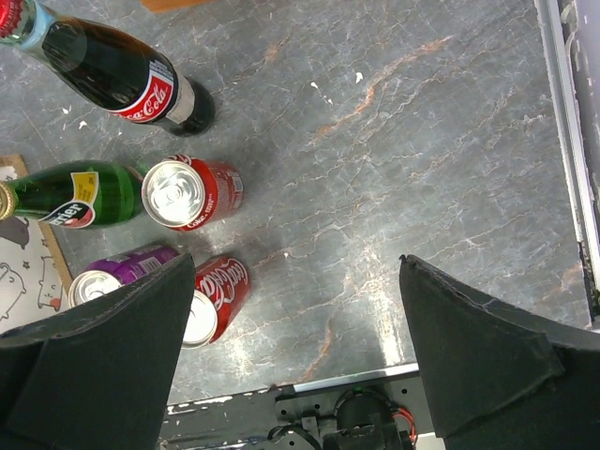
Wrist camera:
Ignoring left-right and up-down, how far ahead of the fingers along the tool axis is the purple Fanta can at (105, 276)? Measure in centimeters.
Roughly 8.3 cm.
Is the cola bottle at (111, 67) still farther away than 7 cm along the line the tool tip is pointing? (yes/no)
Yes.
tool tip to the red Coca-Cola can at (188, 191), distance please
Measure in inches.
Roughly 7.0 in.
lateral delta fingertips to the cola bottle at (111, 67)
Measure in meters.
0.119 m to the left.
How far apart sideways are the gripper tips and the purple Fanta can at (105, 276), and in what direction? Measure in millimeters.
164 mm to the left.
